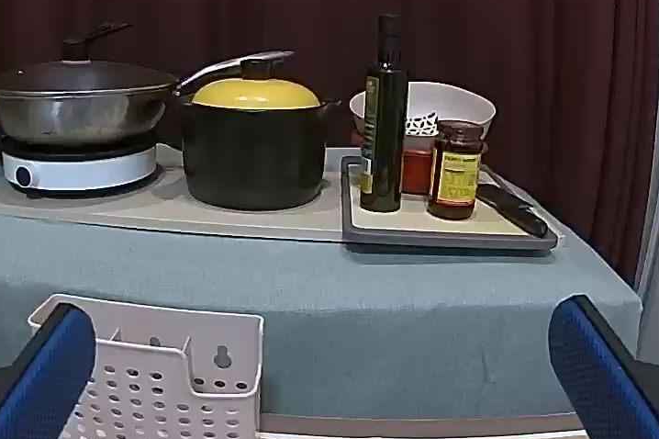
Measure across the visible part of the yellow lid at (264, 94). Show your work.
Physical size ≈ 17.2 cm
Edges: (197, 92), (316, 96)
Size in pixels = √((316 - 197)² + (96 - 92)²) = 119 px
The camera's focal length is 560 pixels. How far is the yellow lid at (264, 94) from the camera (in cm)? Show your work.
Distance = focal length · physical size / size in pixels = 560 · 17.2 / 119 = 80.9 cm
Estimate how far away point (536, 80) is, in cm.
107.3
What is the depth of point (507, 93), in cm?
109.3
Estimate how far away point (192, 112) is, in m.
0.790
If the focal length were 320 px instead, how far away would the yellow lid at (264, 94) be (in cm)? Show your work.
Distance = focal length · physical size / size in pixels = 320 · 17.2 / 119 = 46.3 cm
